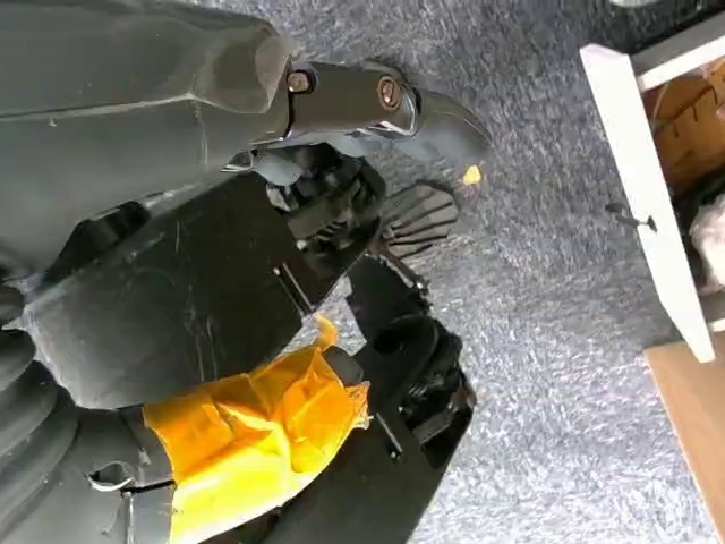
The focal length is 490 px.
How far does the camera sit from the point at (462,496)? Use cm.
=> 111cm.
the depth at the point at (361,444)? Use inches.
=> 12in.
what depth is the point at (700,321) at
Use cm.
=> 60cm.
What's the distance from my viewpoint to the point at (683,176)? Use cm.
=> 64cm.
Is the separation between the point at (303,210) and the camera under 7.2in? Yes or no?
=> No.
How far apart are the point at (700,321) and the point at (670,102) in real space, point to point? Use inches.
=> 11in.
